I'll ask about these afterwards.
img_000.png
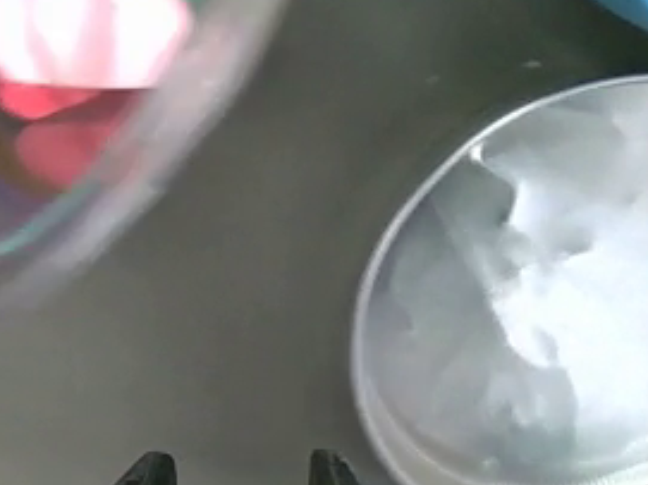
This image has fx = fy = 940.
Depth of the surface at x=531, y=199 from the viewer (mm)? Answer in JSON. {"answer_mm": 160}
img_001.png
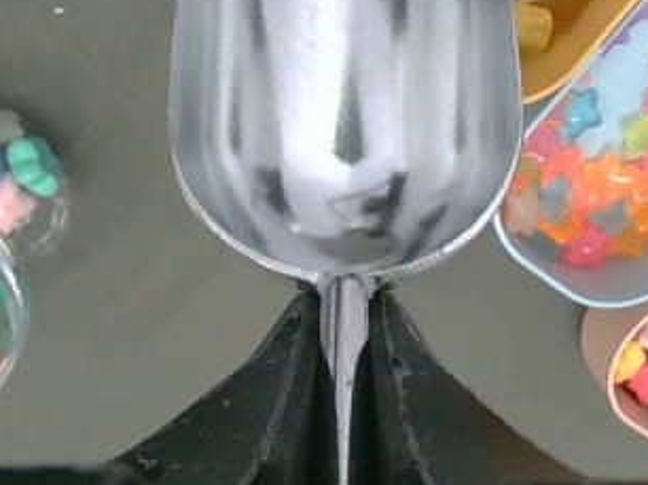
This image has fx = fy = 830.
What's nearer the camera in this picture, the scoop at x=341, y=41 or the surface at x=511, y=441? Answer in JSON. {"answer": "surface at x=511, y=441"}
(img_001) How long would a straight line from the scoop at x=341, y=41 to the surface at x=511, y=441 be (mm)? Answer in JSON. {"answer_mm": 53}
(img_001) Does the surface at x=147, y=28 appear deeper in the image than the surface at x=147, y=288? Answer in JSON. {"answer": false}
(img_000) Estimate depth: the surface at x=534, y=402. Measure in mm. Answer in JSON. {"answer_mm": 174}
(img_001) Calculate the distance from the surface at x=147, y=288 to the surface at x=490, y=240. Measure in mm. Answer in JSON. {"answer_mm": 152}
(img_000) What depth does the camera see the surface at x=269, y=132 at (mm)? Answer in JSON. {"answer_mm": 153}
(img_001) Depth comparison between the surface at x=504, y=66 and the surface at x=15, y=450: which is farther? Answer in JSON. {"answer": "surface at x=15, y=450"}
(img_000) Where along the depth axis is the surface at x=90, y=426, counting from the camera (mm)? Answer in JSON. {"answer_mm": 170}
